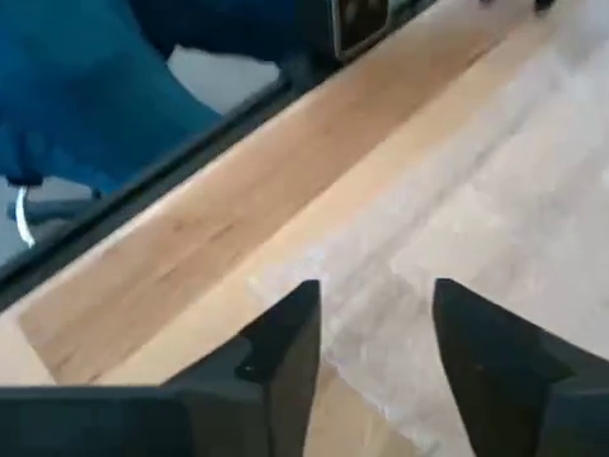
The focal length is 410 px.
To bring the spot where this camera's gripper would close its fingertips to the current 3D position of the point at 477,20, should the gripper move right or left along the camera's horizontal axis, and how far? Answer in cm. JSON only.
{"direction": "right", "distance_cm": 8.6}

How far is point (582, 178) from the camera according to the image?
0.568 ft

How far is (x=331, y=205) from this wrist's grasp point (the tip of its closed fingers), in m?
0.072

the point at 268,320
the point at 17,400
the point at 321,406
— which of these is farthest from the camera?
the point at 321,406

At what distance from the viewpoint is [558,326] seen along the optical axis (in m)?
0.138

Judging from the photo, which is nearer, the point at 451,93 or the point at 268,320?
the point at 268,320

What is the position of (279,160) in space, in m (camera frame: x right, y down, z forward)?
(-0.011, -0.031, 0.190)

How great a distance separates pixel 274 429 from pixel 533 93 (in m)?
0.217

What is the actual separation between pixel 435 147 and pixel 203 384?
16.2cm

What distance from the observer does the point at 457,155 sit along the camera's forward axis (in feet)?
0.608

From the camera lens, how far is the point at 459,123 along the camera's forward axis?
0.649 ft

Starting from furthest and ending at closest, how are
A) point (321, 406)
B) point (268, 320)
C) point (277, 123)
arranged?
point (277, 123)
point (321, 406)
point (268, 320)

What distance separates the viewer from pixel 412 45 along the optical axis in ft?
0.770

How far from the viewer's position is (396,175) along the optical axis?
7.11 inches

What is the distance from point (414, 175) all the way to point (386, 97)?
0.182 feet

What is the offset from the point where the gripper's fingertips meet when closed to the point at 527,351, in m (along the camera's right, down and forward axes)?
(0.016, 0.001, -0.043)

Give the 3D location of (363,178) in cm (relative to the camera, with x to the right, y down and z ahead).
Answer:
(2.6, -2.2, 18.1)

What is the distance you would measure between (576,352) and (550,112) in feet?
0.572

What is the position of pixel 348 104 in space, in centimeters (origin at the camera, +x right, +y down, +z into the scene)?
(2.3, -6.3, 21.0)

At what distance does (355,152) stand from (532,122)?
0.091 metres

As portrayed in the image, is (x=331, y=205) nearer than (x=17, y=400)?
No

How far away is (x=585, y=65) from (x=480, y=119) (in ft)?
0.270

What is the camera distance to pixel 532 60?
222 millimetres

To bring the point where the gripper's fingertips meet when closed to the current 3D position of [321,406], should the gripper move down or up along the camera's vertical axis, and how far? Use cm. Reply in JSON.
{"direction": "down", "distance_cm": 3.9}

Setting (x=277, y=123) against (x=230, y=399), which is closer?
(x=230, y=399)

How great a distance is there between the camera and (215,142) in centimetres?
20.6

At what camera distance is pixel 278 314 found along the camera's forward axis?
8.2 cm
